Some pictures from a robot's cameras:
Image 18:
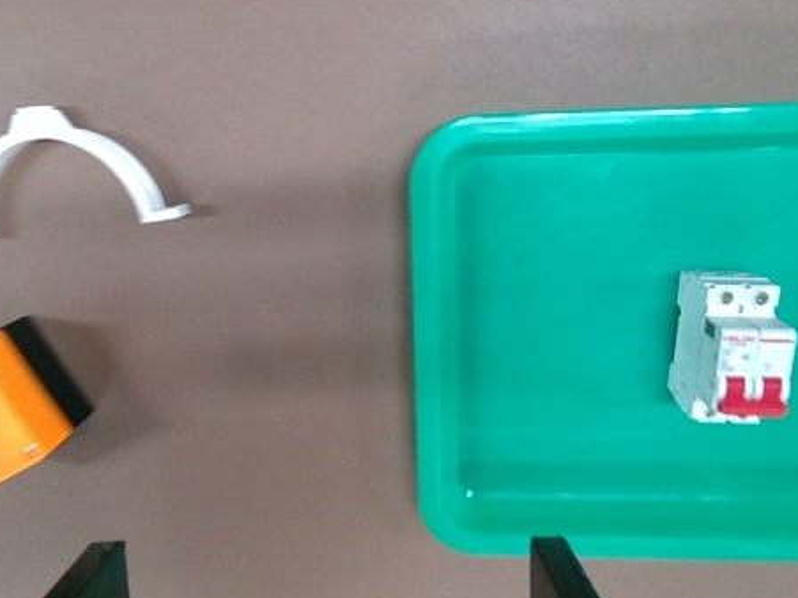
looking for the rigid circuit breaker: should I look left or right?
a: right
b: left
a

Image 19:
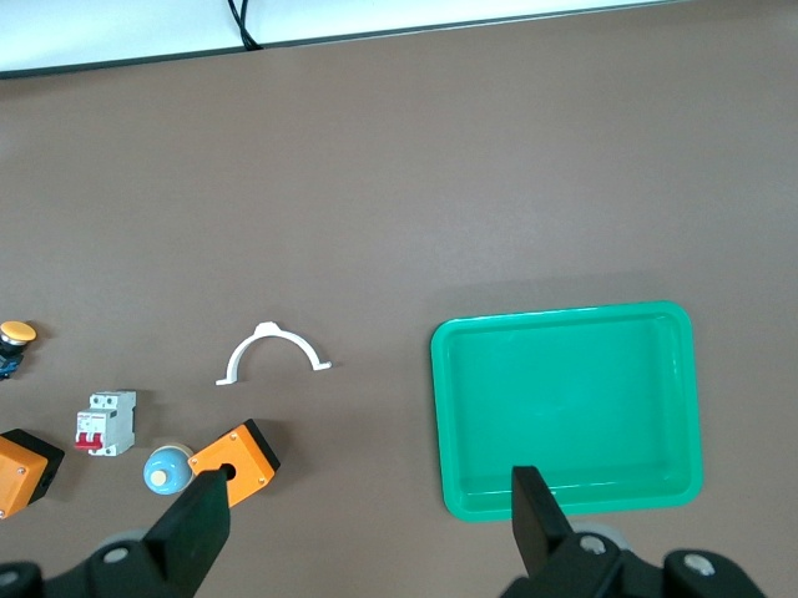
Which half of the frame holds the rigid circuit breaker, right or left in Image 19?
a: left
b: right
a

